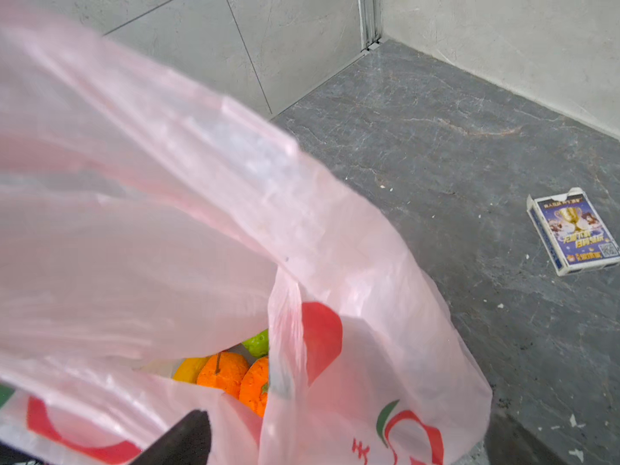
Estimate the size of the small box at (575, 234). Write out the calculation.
Real size ≈ 9.1 cm
Opposite edges: (557, 195), (592, 269)
Size in the image = √((592 - 557)² + (269 - 195)²) = 82 px
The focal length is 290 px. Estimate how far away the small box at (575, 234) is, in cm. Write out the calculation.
Depth = focal length × real size / size in the image = 290 × 9.1 / 82 = 32.2 cm
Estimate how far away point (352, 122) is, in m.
0.502
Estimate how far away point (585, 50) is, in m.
0.392
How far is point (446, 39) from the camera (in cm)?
53.3
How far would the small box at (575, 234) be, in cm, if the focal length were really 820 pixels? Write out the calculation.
Depth = focal length × real size / size in the image = 820 × 9.1 / 82 = 91.0 cm
